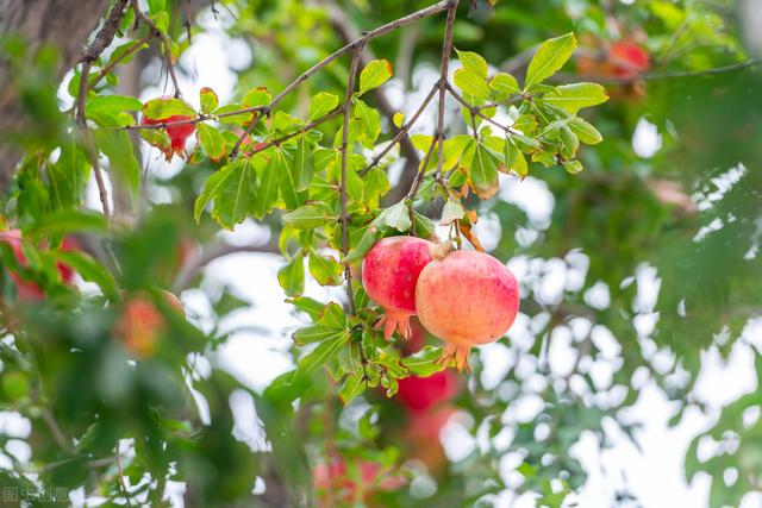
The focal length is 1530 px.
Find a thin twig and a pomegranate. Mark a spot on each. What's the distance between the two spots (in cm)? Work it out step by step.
Thin twig: pixel (344, 171), depth ≈ 135.5 cm
Pomegranate: pixel (466, 301), depth ≈ 123.9 cm
Gap across the image ≈ 15.1 cm
Depth gap = 135.5 − 123.9 = 11.6 cm
Distance = √(gap across the image² + depth gap²) = √(15.1² + 11.6²) = 19.0 cm
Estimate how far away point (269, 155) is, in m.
1.467
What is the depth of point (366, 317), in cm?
136.0
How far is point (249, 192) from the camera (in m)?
1.467
